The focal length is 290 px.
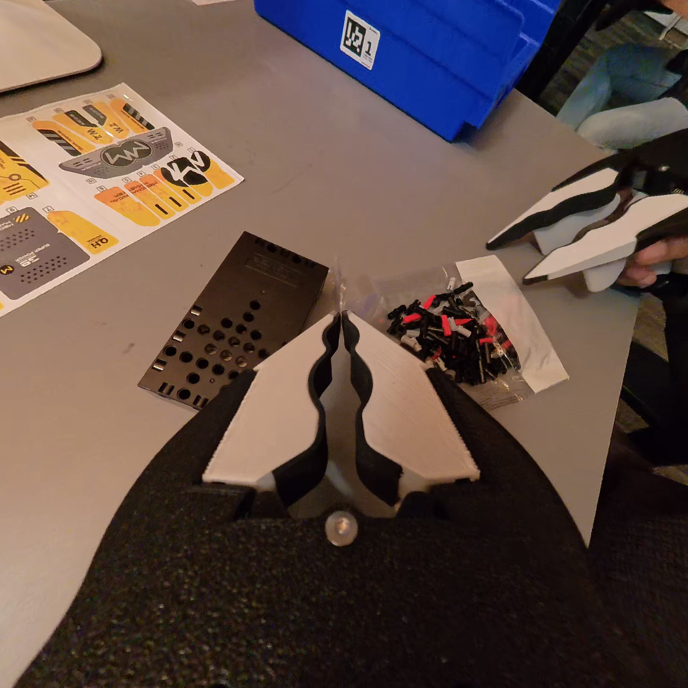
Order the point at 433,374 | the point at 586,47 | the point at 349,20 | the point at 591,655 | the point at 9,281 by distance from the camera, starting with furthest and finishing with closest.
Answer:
the point at 586,47
the point at 349,20
the point at 9,281
the point at 433,374
the point at 591,655

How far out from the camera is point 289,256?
0.579 ft

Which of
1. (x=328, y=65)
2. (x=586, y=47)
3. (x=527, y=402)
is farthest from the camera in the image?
(x=586, y=47)

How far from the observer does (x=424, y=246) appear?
0.803ft

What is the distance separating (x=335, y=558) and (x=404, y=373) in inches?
2.24

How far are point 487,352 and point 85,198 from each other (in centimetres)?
28.4

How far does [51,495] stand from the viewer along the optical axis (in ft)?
0.413

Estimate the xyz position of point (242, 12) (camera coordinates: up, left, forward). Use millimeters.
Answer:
(365, 111, 317)

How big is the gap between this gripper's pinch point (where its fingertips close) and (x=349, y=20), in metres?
0.327

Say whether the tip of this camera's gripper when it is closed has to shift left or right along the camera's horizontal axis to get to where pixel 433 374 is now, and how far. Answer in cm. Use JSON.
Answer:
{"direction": "right", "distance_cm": 2.9}

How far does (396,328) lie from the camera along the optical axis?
200 millimetres

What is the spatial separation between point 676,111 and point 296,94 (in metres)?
1.751

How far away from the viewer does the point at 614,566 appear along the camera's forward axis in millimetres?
176

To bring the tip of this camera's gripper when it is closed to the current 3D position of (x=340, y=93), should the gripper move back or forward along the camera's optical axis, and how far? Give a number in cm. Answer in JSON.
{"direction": "forward", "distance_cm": 15.0}

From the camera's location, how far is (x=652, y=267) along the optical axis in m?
0.240

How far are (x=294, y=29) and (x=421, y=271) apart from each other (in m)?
0.317

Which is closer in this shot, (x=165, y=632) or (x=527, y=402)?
(x=165, y=632)

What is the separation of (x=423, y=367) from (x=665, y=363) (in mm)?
437

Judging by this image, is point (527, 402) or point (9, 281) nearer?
point (9, 281)

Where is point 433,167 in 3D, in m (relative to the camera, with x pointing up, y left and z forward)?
(0.179, -0.090, 0.292)

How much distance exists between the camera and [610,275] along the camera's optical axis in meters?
0.225

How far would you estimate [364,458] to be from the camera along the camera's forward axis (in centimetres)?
7.5

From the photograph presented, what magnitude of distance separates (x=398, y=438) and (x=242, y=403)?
4.5 cm

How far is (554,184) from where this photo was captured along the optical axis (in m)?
0.338

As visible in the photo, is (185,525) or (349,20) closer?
(185,525)

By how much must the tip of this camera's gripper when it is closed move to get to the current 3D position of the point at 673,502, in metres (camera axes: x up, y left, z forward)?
(-0.127, -0.234, 0.052)

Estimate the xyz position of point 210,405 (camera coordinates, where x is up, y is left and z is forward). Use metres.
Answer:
(-0.017, 0.038, 0.082)
